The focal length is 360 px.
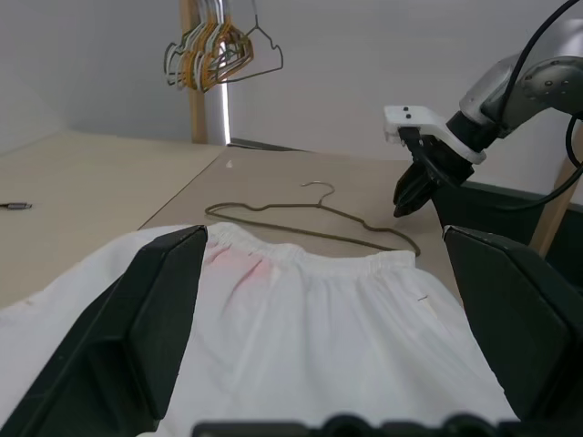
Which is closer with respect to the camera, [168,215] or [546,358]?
[546,358]

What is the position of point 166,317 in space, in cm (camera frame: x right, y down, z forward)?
(-2.5, 2.0, 7.4)

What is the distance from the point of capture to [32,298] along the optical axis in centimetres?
31.9

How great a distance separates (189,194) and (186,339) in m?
0.475

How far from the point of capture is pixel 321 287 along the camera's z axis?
1.114ft

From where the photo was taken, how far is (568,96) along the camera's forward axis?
310mm

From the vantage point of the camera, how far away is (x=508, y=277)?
0.245 feet

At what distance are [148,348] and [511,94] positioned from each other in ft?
1.267

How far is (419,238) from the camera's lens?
0.441 meters

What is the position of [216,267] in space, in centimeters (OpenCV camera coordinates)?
(-7.2, 4.9, 35.8)

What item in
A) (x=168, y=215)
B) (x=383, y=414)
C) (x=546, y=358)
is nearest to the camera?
(x=546, y=358)

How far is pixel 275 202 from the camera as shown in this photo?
523 mm

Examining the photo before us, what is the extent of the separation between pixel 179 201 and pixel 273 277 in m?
0.241

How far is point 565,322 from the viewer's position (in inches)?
2.36

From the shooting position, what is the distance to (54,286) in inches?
12.90

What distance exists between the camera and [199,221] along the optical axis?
46.9 cm

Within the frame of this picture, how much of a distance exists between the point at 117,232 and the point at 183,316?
0.398m

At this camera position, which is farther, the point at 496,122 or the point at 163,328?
the point at 496,122

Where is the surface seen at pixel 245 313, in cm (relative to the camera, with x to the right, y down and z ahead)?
(-3.6, 8.0, 30.2)

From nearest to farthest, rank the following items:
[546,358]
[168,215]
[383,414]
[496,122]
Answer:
1. [546,358]
2. [383,414]
3. [496,122]
4. [168,215]

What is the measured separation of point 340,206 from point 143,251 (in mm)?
452

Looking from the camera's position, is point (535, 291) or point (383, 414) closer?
point (535, 291)

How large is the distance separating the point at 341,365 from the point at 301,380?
0.107 ft
